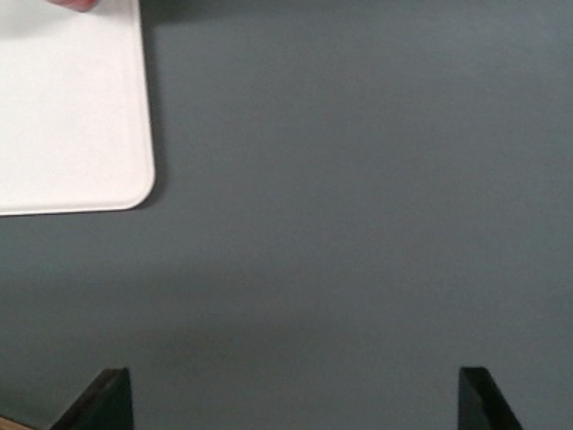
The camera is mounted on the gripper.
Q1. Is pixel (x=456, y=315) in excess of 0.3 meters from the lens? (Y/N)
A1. Y.

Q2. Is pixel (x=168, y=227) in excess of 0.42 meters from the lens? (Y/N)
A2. Y.

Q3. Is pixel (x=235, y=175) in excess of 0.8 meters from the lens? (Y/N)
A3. N.

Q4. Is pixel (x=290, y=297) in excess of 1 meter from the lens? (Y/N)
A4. N.

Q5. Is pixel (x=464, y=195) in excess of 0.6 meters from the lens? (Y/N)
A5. N.

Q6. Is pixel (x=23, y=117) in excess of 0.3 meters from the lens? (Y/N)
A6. Y.

